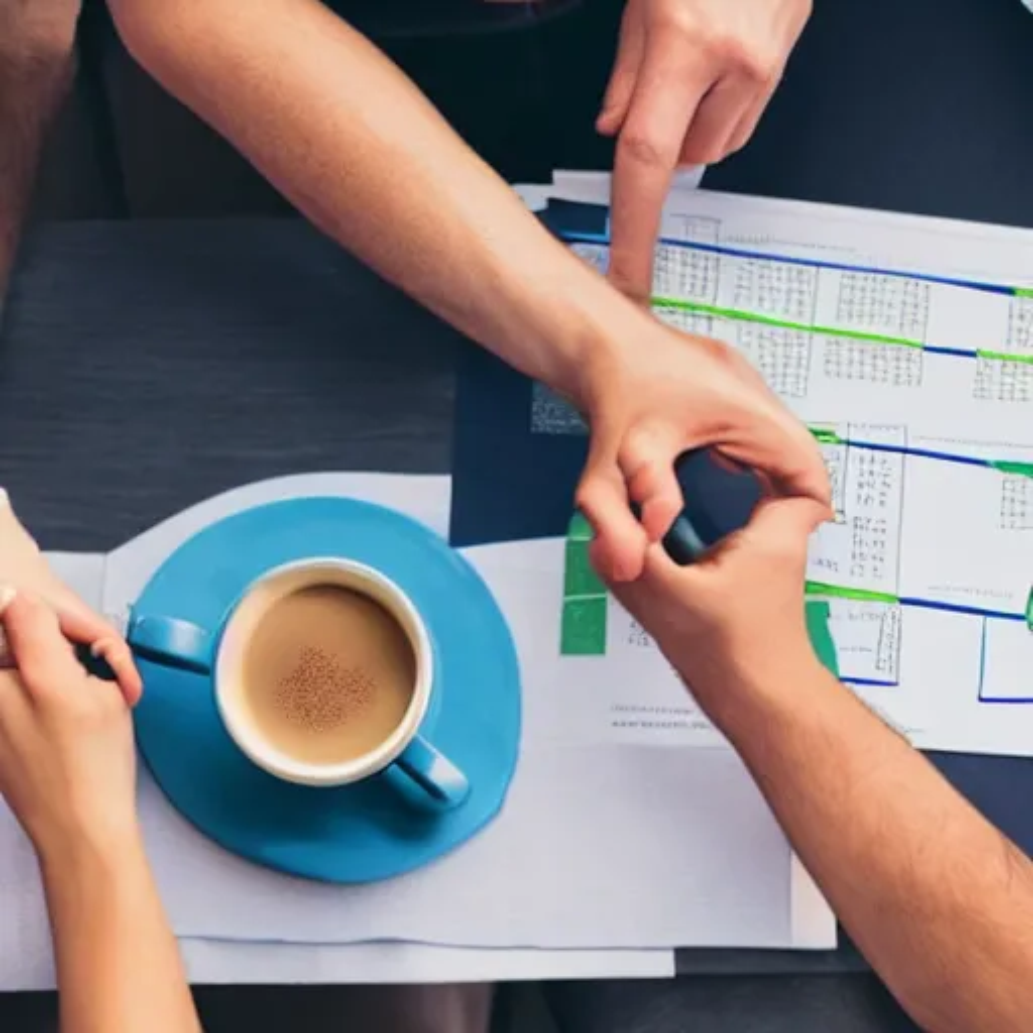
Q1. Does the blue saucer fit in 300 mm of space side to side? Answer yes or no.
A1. yes

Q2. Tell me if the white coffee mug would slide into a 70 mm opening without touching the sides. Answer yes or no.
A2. no

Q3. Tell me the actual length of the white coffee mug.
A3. 139 mm

